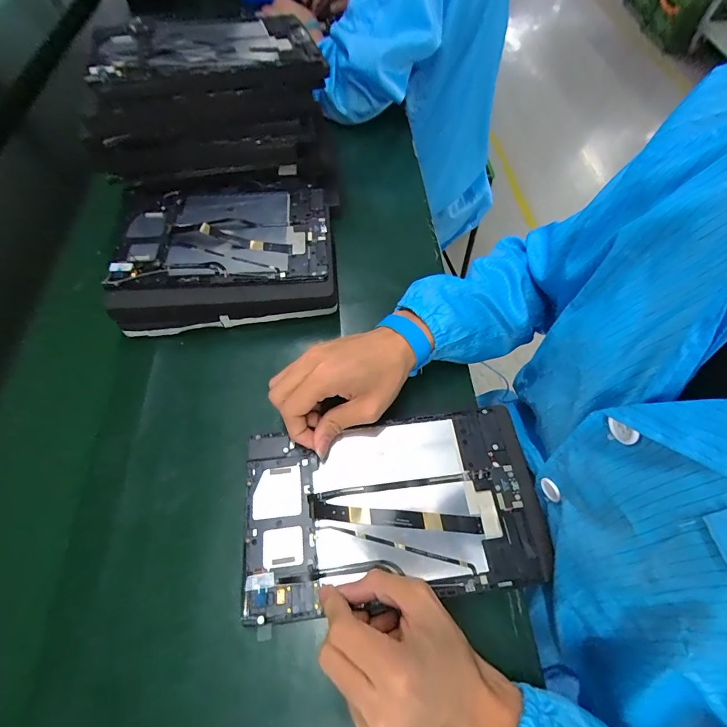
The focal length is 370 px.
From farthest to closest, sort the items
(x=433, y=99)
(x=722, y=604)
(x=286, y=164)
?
(x=433, y=99) > (x=286, y=164) > (x=722, y=604)

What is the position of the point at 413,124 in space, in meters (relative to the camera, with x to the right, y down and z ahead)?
(0.090, -0.429, 0.662)

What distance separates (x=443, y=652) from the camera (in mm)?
243

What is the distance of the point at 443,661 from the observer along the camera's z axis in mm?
237

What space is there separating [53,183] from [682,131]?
64.0 cm

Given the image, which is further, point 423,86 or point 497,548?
point 423,86

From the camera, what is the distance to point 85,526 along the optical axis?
0.349 m

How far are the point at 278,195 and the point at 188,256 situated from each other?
0.144 m

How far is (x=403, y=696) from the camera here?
21.2 cm

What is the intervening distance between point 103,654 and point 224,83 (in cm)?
54.8

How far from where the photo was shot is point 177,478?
369 mm

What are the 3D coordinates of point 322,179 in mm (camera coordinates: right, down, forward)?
(-56, -250, 504)

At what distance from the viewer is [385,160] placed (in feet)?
2.185

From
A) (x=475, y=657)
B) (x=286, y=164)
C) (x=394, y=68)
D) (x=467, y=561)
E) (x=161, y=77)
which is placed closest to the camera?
(x=475, y=657)

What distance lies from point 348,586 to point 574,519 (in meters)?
0.172

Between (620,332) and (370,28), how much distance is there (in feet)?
1.855

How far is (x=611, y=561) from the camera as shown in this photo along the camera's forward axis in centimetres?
21.8

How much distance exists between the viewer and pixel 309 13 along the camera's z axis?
0.717 metres

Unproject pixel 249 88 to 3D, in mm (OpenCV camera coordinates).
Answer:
(-124, -299, 404)

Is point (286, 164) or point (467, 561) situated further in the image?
point (286, 164)

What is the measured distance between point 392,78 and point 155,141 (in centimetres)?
38.1

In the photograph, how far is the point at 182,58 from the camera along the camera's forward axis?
0.400m

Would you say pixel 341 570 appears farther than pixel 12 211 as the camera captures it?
No
